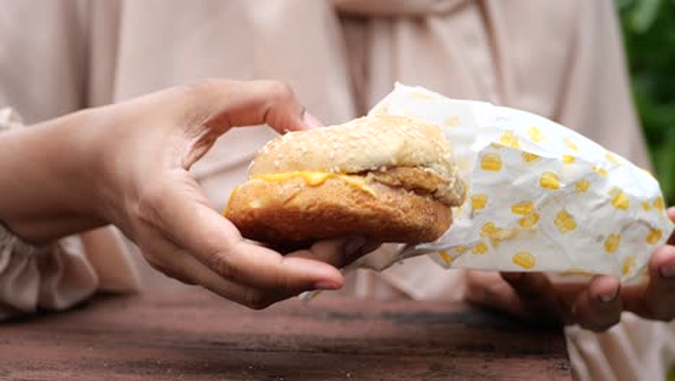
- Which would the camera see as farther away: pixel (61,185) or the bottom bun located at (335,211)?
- pixel (61,185)
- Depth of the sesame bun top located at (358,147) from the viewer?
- 68.6 centimetres
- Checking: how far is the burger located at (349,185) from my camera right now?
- 67.2 centimetres
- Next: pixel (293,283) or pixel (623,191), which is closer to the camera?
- pixel (293,283)
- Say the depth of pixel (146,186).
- 71.5 centimetres
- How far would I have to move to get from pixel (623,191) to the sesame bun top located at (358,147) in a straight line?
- 16.2 centimetres
